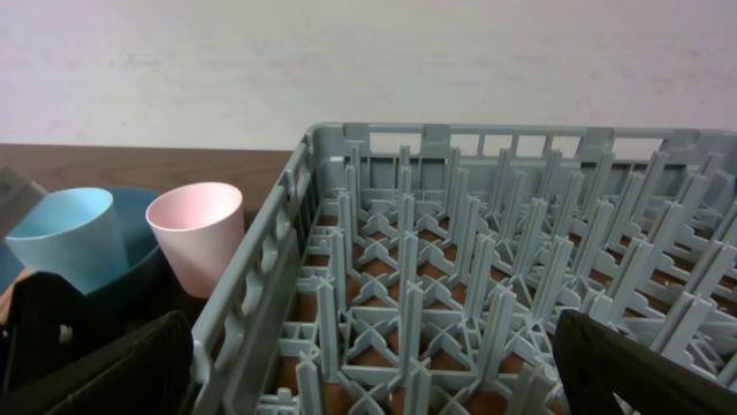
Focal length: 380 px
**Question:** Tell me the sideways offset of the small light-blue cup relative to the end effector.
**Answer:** Left by 221 millimeters

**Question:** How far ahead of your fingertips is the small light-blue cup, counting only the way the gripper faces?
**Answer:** Around 163 millimeters

